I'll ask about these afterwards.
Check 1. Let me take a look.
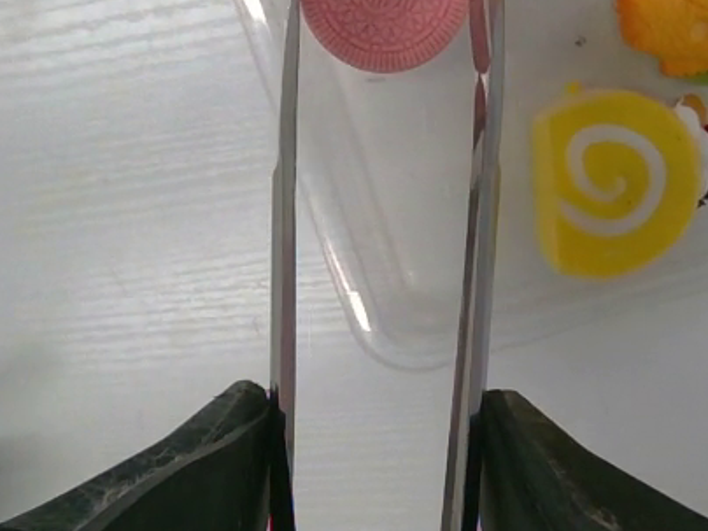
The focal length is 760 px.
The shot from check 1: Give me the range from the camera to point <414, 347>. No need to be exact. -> 291 millimetres or so.
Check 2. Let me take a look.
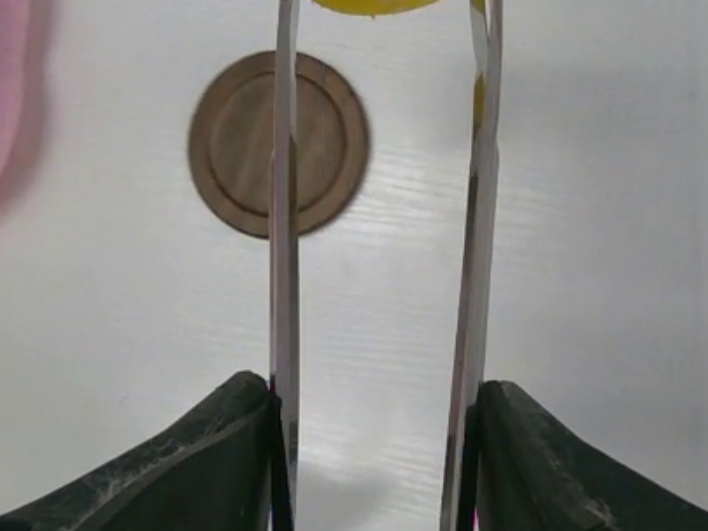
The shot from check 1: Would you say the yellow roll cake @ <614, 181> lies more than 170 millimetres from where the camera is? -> yes
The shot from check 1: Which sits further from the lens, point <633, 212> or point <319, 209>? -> Point <319, 209>, it's more distant.
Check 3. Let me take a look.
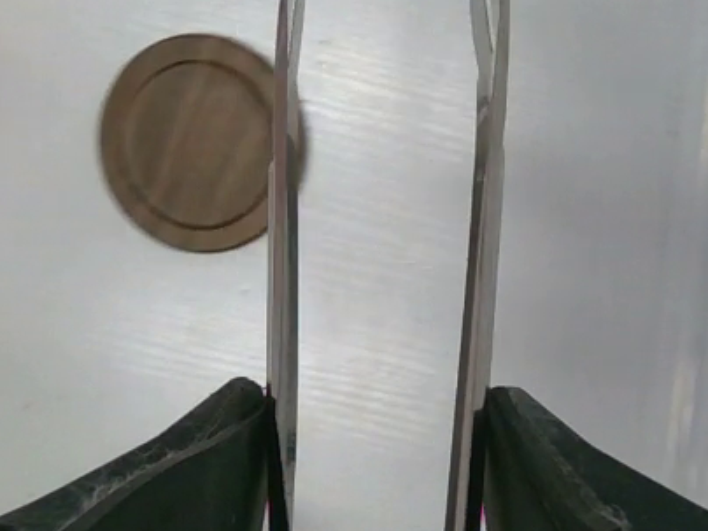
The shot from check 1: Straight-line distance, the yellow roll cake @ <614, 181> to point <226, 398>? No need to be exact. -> Somewhere around 153 millimetres.
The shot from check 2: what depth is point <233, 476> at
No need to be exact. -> About 106 millimetres.
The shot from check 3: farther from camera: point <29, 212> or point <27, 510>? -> Probably point <29, 212>.
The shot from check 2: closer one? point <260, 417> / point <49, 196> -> Closer: point <260, 417>
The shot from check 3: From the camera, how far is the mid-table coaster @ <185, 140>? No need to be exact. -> Around 321 millimetres.
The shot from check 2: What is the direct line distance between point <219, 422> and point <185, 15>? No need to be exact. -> 312 millimetres or so.
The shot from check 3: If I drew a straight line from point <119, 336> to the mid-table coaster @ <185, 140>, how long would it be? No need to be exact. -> Looks like 93 millimetres.
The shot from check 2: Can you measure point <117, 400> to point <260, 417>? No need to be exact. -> About 284 millimetres.
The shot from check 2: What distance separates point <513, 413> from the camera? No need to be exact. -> It's roughly 118 millimetres from the lens.
